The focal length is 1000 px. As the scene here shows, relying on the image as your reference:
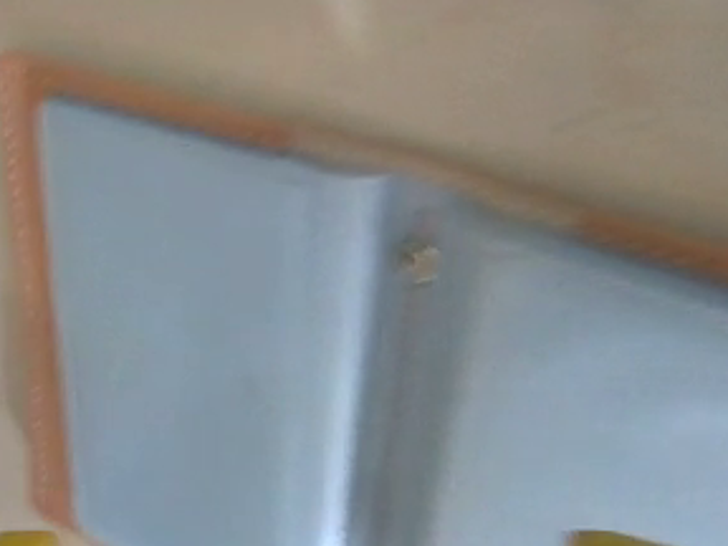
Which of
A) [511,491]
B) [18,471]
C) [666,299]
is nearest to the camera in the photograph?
[666,299]

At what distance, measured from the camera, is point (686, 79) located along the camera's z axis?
117 millimetres

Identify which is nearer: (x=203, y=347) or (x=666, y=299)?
(x=666, y=299)

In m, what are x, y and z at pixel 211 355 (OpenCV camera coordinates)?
(-0.025, 0.013, 0.159)

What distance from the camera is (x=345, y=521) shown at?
0.524 ft

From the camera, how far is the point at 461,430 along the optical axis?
0.14m

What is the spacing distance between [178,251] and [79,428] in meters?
0.06

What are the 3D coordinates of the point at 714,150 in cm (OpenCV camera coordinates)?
(4.1, -1.4, 11.8)

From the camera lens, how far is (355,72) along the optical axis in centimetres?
13.7

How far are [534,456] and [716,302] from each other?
0.111 ft

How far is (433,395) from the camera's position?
14.2cm

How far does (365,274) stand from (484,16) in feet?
0.12

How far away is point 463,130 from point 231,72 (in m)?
0.04

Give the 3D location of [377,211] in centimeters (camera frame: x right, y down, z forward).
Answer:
(0.2, -0.8, 13.4)

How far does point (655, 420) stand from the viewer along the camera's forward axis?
0.411 feet

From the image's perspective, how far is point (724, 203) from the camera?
4.73 inches

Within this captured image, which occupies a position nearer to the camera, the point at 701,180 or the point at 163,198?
the point at 701,180

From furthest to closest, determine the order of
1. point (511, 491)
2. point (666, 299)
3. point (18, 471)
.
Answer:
point (18, 471), point (511, 491), point (666, 299)

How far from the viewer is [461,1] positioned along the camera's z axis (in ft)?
0.41

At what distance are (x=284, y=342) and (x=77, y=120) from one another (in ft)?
0.17

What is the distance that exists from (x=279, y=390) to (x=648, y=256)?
60 millimetres

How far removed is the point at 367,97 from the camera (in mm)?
138
